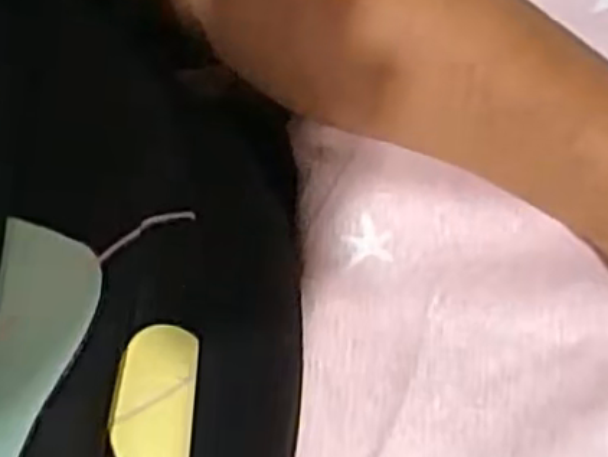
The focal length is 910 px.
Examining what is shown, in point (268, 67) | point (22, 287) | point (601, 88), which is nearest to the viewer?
point (22, 287)

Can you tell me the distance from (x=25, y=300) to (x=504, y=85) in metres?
0.16

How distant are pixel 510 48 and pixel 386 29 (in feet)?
0.13

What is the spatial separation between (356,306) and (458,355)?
3.9cm

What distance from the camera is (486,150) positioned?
0.29 meters

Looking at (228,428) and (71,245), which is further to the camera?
(228,428)

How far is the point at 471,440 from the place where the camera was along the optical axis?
305 mm

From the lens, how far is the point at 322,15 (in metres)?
0.29

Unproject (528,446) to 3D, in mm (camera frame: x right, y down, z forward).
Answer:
(75, 73, 305)

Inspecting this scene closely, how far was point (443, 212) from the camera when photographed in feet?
1.08

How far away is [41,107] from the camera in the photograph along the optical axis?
0.31m

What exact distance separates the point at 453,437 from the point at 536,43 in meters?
0.13

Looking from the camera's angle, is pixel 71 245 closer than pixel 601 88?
Yes

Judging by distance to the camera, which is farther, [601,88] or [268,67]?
[268,67]

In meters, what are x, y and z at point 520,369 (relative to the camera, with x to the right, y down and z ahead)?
(0.075, 0.049, 0.313)

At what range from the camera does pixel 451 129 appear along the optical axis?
294 millimetres

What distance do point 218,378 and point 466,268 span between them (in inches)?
3.87

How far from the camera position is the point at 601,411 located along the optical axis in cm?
30.8

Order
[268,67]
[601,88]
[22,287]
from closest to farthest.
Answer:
[22,287], [601,88], [268,67]

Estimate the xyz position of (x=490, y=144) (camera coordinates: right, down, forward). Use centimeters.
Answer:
(6.0, -2.7, 29.0)

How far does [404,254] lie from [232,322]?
0.07 m

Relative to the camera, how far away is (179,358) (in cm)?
24.7

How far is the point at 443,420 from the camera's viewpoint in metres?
0.31
